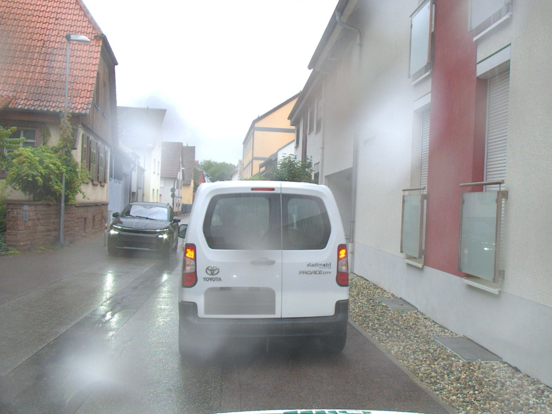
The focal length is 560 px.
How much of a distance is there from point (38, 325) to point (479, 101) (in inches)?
240

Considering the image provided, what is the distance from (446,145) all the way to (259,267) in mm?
3818

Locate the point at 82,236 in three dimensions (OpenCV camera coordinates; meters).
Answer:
(-7.02, 1.01, 20.53)

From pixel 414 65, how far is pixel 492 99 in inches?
110

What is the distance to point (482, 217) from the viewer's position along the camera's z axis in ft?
22.2

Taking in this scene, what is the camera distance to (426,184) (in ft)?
30.0

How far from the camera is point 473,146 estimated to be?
6.90 metres

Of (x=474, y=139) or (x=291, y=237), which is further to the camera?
(x=474, y=139)

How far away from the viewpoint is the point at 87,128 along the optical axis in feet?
68.6

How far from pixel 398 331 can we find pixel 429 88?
3.67 m

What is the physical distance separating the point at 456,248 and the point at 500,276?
1.58m

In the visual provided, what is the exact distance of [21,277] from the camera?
11.3m

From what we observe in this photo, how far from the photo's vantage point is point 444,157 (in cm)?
793

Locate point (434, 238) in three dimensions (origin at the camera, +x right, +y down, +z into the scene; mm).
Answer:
(2359, 442, 8183)

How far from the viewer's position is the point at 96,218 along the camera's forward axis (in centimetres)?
2392

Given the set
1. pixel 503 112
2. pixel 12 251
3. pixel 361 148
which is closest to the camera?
pixel 503 112

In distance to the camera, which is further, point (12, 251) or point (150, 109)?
point (150, 109)

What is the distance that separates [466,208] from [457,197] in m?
0.58

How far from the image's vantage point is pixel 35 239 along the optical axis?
1644 centimetres

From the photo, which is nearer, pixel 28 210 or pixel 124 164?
pixel 28 210

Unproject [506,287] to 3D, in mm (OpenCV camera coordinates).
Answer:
(2470, 828, 5887)

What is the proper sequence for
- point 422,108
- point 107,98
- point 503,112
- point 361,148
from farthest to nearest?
point 107,98, point 361,148, point 422,108, point 503,112

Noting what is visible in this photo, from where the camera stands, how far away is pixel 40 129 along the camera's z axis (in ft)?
62.0
